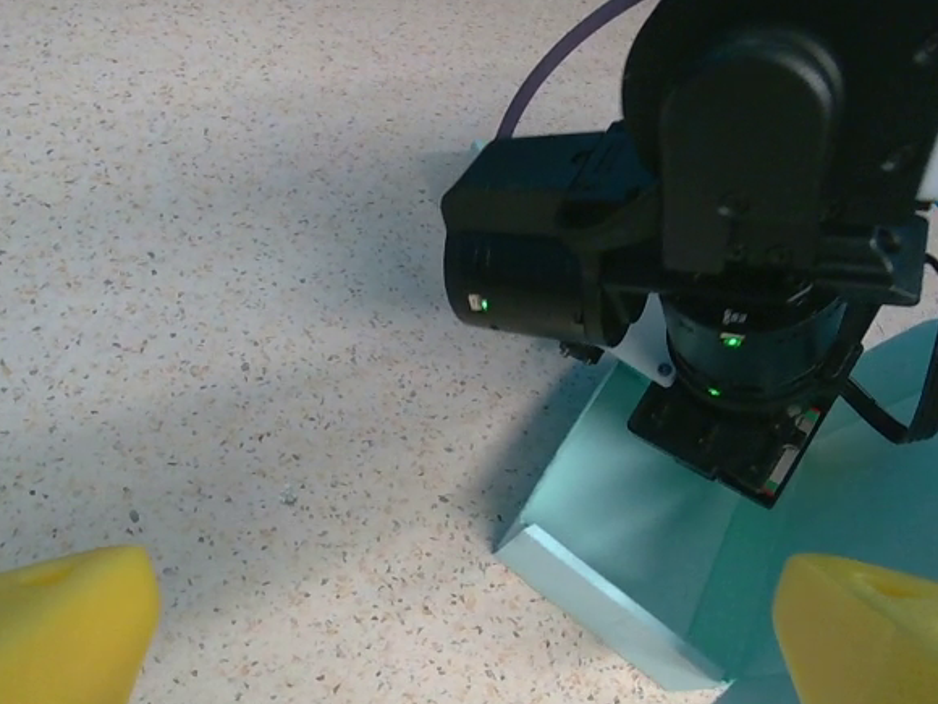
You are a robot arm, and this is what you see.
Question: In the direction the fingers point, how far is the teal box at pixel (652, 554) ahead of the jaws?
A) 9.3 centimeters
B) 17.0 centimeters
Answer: B

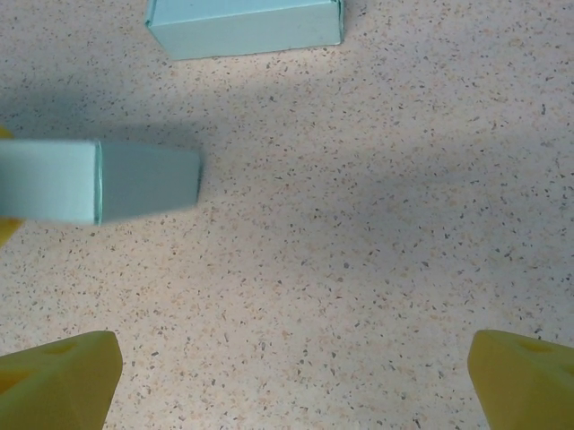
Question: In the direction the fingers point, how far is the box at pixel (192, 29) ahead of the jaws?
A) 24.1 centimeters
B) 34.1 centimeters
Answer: A

